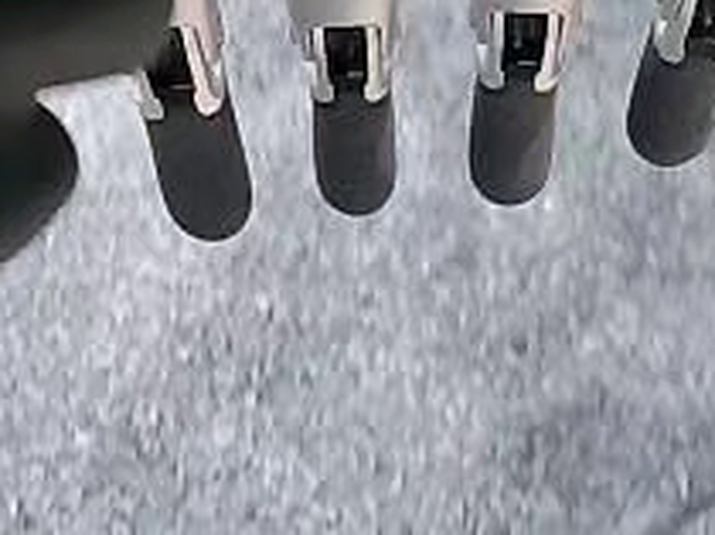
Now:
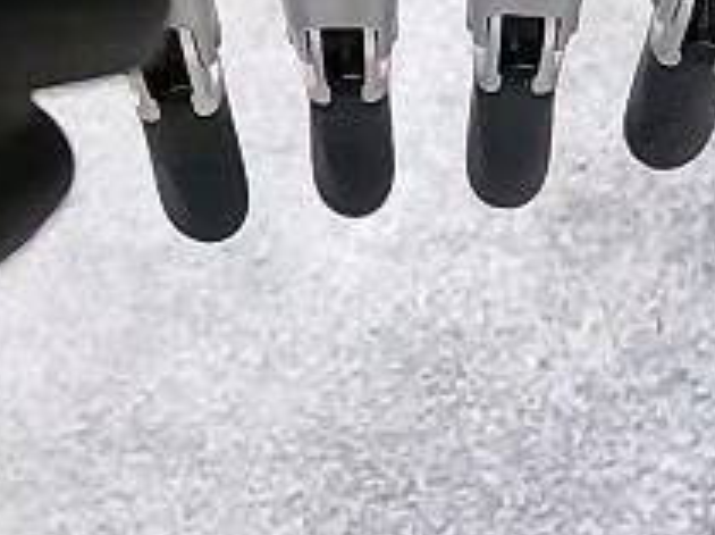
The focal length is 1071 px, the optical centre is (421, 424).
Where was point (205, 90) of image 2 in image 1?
on the gripper
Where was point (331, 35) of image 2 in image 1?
on the gripper
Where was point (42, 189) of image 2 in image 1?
on the gripper
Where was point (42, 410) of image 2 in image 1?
out of view
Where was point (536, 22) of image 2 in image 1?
on the gripper
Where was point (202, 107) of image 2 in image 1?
on the gripper
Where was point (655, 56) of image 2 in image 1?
on the gripper
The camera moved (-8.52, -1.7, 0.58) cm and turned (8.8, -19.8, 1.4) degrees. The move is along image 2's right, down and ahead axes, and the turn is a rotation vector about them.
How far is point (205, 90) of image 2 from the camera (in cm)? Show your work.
Match in image 1: it moves with the camera, so can't triangulate
Depth ≈ 14.3 cm
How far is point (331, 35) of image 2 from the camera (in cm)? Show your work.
Match in image 1: it moves with the camera, so can't triangulate
Depth ≈ 13.6 cm
